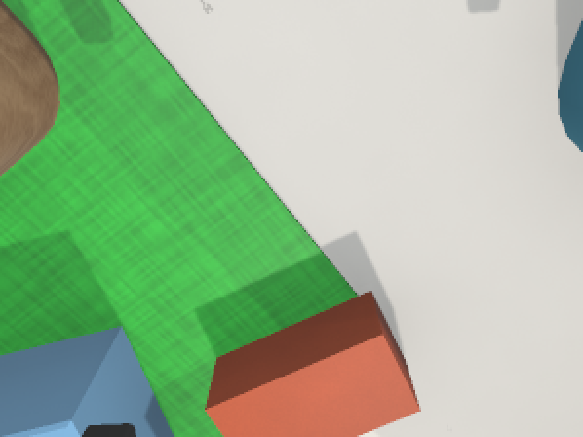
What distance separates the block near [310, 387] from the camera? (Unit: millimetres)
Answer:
174 millimetres
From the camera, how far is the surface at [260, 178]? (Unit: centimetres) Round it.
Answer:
18 centimetres
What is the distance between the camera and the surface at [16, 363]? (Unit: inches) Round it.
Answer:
8 inches
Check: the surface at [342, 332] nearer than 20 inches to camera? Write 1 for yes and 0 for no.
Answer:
1
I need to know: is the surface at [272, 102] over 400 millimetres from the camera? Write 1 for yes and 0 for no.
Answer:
0
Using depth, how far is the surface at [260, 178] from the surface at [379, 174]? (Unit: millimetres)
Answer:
38 millimetres
